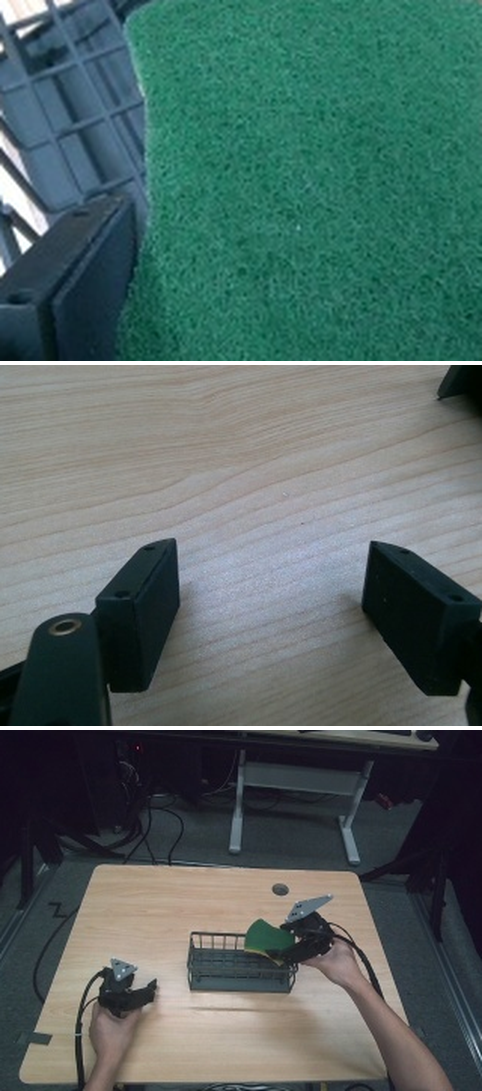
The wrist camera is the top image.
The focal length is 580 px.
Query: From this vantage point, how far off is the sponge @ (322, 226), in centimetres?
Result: 8.5 centimetres.
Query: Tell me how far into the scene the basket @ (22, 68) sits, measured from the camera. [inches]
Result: 9.1 inches.
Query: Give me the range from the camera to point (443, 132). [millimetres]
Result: Point (443, 132) sits about 91 millimetres away.
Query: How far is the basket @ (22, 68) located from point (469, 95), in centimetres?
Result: I get 18.5 centimetres.
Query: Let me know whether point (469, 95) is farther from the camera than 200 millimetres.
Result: no
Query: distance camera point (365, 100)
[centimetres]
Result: Depth: 9.2 centimetres.
